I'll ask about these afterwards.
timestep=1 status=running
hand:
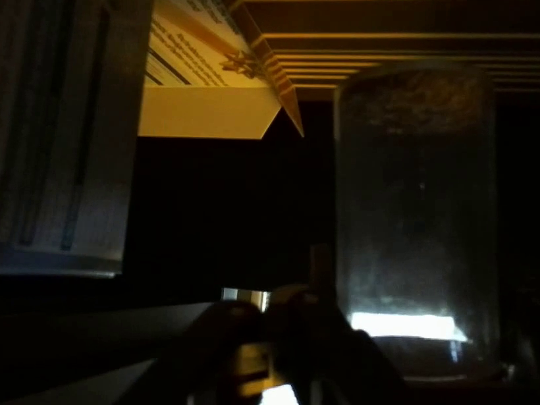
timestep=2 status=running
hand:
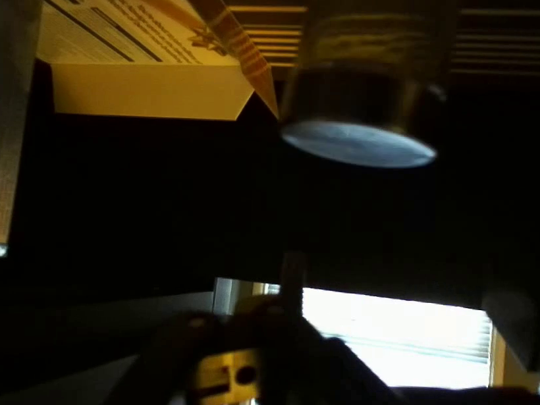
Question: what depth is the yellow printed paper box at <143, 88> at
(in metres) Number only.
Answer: 0.314

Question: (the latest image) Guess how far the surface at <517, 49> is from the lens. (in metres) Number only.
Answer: 0.229

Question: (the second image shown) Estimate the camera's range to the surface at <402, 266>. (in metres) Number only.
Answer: 0.280

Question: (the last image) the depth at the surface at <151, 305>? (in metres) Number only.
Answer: 0.243

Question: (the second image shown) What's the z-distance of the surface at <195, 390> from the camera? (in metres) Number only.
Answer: 0.115

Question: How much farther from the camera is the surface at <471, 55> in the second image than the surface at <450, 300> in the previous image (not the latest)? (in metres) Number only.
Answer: 0.120

